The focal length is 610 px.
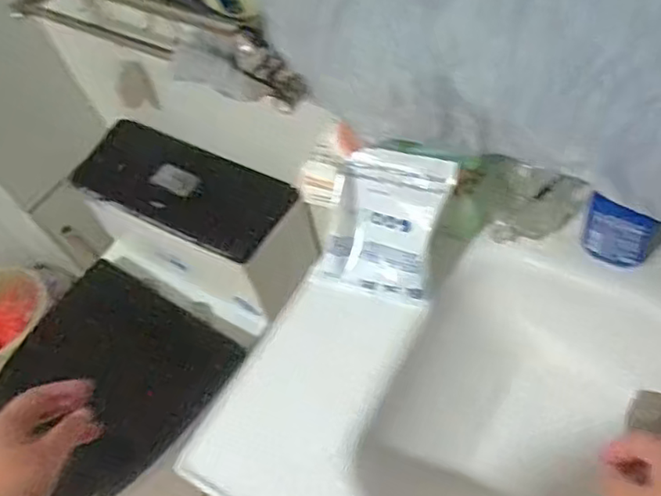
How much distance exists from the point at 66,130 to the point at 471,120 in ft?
3.227

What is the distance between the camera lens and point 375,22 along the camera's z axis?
462 mm

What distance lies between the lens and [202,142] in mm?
1060

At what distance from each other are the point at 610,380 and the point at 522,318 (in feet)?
0.384

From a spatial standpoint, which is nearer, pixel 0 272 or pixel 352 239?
pixel 352 239

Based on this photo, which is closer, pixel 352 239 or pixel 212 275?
pixel 352 239

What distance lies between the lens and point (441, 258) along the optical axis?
2.130ft

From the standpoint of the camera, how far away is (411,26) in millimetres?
448

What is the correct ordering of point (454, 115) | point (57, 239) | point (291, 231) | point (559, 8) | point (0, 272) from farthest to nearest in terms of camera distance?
1. point (0, 272)
2. point (57, 239)
3. point (291, 231)
4. point (454, 115)
5. point (559, 8)

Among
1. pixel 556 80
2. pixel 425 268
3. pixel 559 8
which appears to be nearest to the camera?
pixel 559 8

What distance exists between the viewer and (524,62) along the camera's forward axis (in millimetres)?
411

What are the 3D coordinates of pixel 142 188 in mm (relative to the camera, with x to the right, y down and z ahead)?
(-324, -104, 1096)

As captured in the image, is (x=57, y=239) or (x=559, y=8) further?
(x=57, y=239)

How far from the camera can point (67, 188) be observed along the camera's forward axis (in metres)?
1.244

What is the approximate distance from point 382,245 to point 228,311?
62.4 centimetres

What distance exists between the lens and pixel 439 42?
44.5cm

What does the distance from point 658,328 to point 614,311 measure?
0.154ft

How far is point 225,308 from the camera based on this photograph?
117.0 cm

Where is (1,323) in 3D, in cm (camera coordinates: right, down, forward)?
(-80.0, 18.3, 158.9)

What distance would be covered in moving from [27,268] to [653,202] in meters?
1.492

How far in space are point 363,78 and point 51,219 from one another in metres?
0.933

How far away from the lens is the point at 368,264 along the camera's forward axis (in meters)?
0.618

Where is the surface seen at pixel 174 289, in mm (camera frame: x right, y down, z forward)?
(-298, 79, 1212)
